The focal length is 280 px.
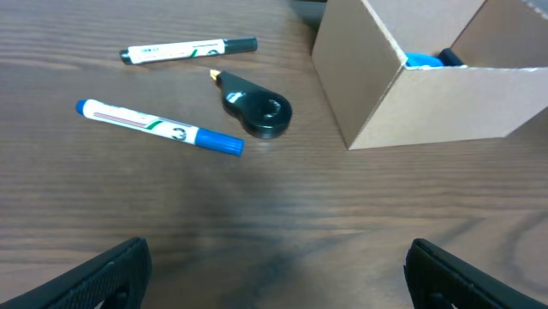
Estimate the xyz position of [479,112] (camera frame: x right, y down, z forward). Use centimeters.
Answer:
(18.2, -3.8, 24.6)

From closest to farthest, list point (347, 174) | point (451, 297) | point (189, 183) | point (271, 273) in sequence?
point (451, 297) → point (271, 273) → point (189, 183) → point (347, 174)

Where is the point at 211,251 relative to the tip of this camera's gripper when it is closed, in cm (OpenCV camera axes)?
(-4.4, 3.3, 9.8)

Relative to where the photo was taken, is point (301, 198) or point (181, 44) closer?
point (301, 198)

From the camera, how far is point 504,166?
0.281 meters

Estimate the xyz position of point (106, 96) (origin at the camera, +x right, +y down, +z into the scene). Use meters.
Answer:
(-0.154, -0.053, 0.251)

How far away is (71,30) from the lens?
0.292 m

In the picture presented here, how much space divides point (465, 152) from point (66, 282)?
329mm

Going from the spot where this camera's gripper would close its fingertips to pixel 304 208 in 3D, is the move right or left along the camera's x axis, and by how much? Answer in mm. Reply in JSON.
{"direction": "right", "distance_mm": 24}

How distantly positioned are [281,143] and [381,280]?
134mm

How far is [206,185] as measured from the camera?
220 millimetres

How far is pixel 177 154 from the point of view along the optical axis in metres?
0.231

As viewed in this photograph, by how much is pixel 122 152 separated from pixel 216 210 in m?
0.091

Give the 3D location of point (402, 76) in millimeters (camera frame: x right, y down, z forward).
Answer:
(85, -52, 185)

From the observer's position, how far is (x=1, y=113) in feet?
0.740

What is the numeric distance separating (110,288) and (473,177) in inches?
12.00

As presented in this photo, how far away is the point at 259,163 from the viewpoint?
238 mm

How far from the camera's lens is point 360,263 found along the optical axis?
20.5 cm

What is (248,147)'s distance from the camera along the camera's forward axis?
246 mm

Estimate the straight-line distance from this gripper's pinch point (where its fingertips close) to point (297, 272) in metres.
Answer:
0.111

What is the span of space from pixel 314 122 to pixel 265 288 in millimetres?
157

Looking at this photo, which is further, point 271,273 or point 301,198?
point 301,198

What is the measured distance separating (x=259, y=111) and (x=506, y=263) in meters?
0.238

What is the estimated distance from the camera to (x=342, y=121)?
269 millimetres

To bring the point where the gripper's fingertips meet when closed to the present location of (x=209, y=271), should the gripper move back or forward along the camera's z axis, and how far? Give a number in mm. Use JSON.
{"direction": "forward", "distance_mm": 91}

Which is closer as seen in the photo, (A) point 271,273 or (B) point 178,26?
(A) point 271,273

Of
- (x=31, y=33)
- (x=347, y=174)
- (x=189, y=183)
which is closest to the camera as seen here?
(x=189, y=183)
